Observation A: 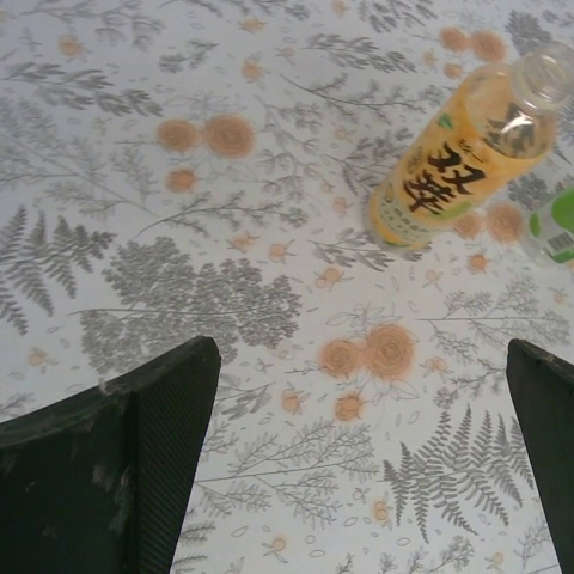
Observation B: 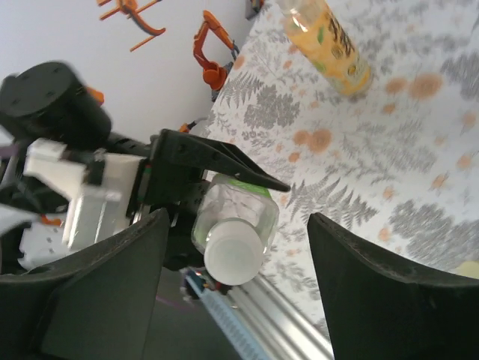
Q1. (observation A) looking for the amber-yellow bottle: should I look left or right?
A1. right

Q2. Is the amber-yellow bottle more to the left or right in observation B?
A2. right

